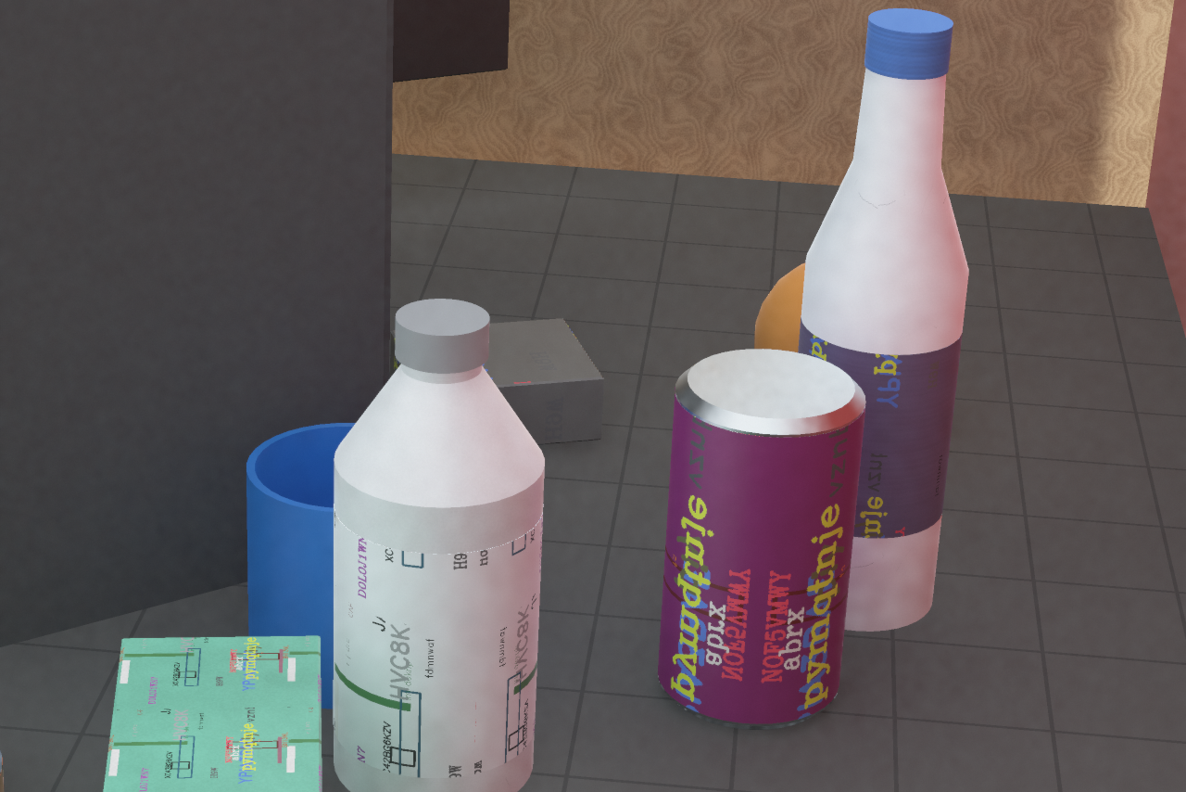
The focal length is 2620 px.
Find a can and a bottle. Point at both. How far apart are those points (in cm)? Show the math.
Can: pixel (759, 537), depth ≈ 89.2 cm
Bottle: pixel (436, 570), depth ≈ 83.2 cm
Gap in the image plane ≈ 10.7 cm
Depth gap = 89.2 − 83.2 = 6.0 cm
Total distance = √(gap in the image plane² + depth gap²) = √(10.7² + 6.0²) = 12.3 cm
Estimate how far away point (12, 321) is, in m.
0.910
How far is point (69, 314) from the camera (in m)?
0.922
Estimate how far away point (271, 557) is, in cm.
91.4
